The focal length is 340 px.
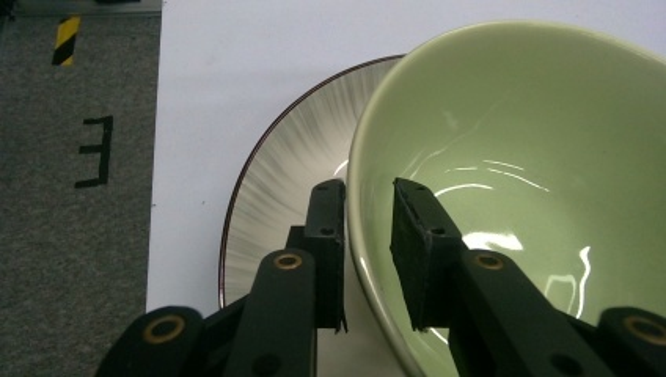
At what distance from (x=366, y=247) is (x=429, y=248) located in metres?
0.014

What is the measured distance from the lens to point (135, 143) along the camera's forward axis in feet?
2.650

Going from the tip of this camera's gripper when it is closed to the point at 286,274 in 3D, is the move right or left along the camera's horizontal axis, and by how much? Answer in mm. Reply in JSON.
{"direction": "left", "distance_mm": 18}

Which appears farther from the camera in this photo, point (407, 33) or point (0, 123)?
point (0, 123)

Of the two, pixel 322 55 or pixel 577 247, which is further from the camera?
pixel 322 55

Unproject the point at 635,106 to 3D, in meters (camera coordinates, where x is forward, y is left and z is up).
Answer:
(0.107, -0.095, 0.026)

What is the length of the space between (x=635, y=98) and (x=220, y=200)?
0.496ft

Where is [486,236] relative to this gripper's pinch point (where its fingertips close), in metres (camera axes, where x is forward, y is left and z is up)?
(0.010, -0.046, -0.010)

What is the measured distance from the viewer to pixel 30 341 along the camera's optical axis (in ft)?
2.045

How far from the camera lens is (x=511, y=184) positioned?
13.1 centimetres

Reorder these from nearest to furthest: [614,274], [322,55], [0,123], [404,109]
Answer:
[404,109]
[614,274]
[322,55]
[0,123]

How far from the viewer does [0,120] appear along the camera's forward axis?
798mm

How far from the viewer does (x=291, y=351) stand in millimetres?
44

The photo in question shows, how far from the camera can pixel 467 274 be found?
6.0cm

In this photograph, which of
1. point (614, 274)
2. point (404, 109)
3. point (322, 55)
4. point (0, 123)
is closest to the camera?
point (404, 109)

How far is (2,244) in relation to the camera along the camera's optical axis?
686 millimetres

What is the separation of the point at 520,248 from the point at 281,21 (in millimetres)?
167

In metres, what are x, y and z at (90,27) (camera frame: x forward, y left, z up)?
(0.946, 0.680, 0.452)

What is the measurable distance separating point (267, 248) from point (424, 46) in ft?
0.265

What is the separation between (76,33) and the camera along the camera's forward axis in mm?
932

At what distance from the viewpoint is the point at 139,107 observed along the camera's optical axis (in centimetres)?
85.2

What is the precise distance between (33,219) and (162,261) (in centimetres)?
81.1

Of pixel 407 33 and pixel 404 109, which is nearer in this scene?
pixel 404 109

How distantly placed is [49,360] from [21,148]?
47.8 cm

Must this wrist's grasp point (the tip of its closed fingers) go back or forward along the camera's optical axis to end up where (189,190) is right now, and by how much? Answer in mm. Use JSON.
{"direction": "forward", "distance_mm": 30}

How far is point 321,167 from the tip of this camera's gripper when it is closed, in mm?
35

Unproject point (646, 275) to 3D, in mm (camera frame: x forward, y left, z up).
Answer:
(106, -98, -27)
